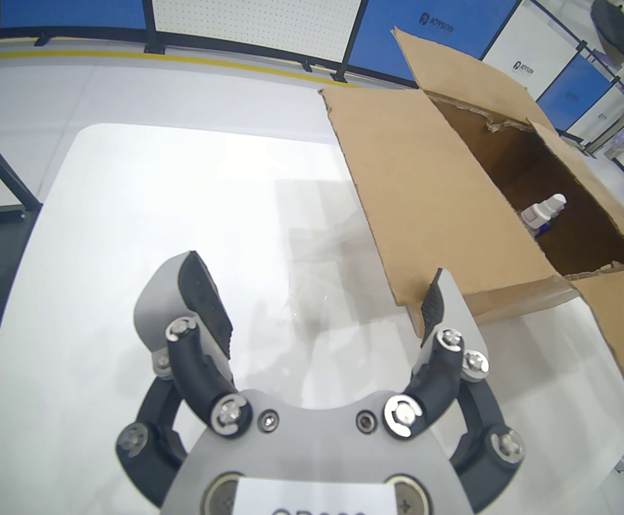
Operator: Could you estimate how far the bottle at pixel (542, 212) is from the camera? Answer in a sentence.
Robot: Judging by eye, the bottle at pixel (542, 212) is 29.7 cm from the camera.
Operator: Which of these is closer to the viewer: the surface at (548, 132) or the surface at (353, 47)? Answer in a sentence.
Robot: For the surface at (548, 132) versus the surface at (353, 47), closer to the camera is the surface at (548, 132).
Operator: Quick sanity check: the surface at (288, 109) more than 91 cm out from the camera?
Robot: Yes.
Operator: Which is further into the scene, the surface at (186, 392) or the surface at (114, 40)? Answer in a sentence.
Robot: Between the surface at (114, 40) and the surface at (186, 392), the one that lies farther from the camera is the surface at (114, 40).
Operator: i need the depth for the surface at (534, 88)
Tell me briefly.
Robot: The depth at the surface at (534, 88) is 264.1 cm.
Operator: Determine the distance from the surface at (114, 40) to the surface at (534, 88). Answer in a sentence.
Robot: Going straight from the surface at (114, 40) to the surface at (534, 88) covers 436.2 cm.
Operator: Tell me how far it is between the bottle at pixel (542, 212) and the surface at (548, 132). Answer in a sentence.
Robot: The straight-line distance between the bottle at pixel (542, 212) and the surface at (548, 132) is 13.7 cm.
